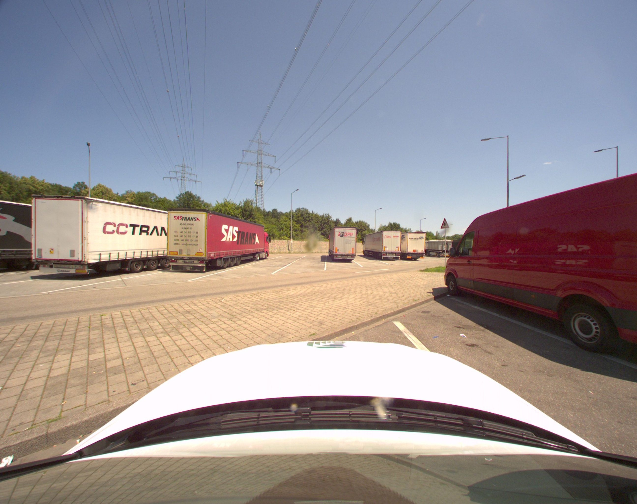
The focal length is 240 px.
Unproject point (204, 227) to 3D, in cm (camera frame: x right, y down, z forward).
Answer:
(-739, -143, 1484)

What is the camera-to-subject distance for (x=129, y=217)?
45.8 feet

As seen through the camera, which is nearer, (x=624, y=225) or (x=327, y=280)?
(x=624, y=225)

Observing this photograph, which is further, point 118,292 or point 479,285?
point 118,292

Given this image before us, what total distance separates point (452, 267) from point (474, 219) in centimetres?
187

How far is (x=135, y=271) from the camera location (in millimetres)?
14621

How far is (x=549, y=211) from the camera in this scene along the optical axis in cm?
435

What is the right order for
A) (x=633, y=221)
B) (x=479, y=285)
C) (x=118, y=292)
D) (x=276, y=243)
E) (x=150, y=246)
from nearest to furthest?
(x=633, y=221) < (x=479, y=285) < (x=118, y=292) < (x=150, y=246) < (x=276, y=243)

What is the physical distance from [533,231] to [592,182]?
1204 mm

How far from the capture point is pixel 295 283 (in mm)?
10623

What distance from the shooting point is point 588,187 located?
3.69m

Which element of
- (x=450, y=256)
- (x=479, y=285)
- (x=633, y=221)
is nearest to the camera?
(x=633, y=221)

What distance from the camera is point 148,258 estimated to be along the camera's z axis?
15.6 meters

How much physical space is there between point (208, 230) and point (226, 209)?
99.4 ft

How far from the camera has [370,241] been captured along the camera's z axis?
132 ft

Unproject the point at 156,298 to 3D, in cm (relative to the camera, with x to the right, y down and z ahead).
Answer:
(-528, 149, 758)

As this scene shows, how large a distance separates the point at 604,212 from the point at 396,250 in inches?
1148

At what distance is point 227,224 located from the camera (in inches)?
715

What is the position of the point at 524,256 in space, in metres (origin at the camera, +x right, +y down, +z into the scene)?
(4.08, 0.11, 4.82)

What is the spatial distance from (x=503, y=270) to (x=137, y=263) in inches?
718

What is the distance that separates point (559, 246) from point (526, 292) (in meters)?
1.13

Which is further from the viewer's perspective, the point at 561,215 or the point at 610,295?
the point at 561,215

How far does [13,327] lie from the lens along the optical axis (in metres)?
4.28
